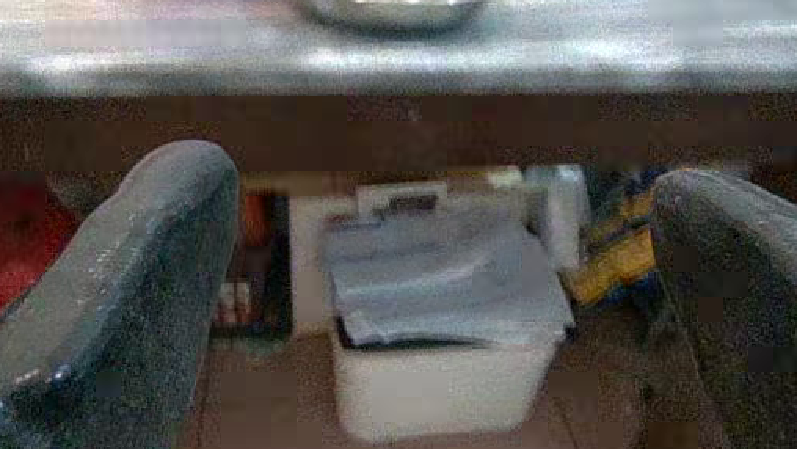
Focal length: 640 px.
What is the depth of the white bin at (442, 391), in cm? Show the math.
True span ≈ 29.7 cm
Opposite edges: (337, 386), (536, 396)
Apparent span = √((536 - 337)² + (396 - 386)²) = 199 px
Distance = focal length × true span / apparent span = 640 × 29.7 / 199 = 95.5 cm
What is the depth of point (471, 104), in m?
0.396
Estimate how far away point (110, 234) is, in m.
0.071
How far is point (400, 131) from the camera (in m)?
0.404
